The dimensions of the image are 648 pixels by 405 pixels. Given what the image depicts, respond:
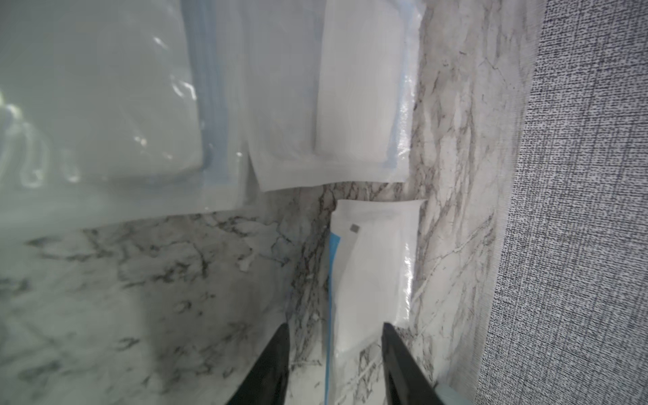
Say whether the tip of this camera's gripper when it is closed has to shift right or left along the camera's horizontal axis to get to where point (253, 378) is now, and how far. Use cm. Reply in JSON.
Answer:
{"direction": "left", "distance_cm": 2.3}

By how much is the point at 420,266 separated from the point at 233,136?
0.175 metres

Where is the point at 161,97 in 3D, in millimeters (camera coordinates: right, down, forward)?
(-49, -29, 65)

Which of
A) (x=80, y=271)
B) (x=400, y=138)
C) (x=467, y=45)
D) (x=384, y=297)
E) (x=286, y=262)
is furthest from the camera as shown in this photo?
(x=467, y=45)

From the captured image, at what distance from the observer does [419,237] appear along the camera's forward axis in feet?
0.607

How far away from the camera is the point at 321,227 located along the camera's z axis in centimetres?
11.6

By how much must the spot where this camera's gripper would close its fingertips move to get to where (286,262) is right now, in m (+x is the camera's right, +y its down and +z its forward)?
(-0.021, -0.026, 0.010)

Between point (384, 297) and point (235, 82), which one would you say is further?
point (384, 297)

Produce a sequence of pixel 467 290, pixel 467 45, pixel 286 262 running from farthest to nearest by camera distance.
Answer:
1. pixel 467 290
2. pixel 467 45
3. pixel 286 262

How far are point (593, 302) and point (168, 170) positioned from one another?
542 millimetres

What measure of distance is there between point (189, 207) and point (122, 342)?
4.4 centimetres

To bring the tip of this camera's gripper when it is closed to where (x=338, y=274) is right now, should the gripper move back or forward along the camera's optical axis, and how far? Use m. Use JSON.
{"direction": "forward", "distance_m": 0.032}

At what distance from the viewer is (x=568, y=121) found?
0.332m

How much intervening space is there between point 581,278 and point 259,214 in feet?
1.623

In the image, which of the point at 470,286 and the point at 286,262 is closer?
the point at 286,262

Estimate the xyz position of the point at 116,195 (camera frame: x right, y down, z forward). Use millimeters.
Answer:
(-60, -3, 63)

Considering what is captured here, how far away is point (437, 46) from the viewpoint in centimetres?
15.6

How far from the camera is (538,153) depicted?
0.356m

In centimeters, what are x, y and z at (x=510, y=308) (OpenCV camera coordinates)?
(32.6, 17.3, 41.1)

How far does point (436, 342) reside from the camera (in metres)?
0.251

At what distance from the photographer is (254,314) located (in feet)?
0.327

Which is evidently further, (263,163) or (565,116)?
(565,116)

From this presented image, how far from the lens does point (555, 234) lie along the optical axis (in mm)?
358

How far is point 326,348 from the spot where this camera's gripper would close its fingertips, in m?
0.048

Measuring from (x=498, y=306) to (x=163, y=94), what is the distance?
54.8 centimetres

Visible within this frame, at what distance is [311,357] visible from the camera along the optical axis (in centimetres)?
12.7

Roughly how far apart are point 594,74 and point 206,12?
479mm
